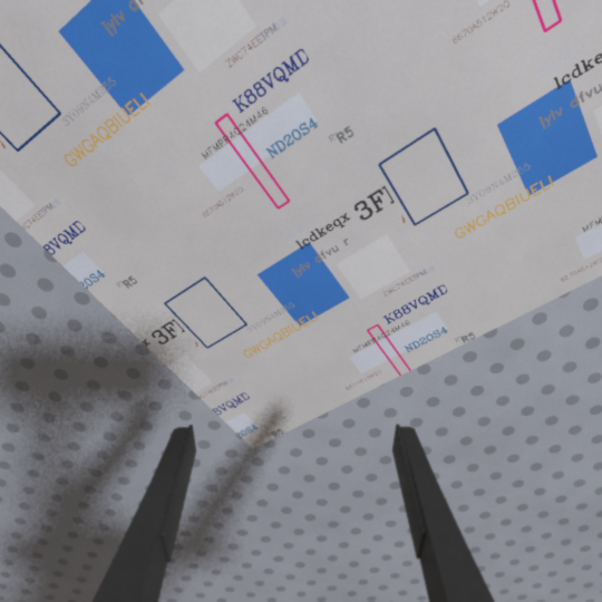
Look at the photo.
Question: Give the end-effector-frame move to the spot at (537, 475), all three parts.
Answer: Right by 116 mm / down by 98 mm / forward by 66 mm.

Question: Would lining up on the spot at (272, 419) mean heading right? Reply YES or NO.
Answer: NO.

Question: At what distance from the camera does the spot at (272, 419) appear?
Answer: 208 mm.

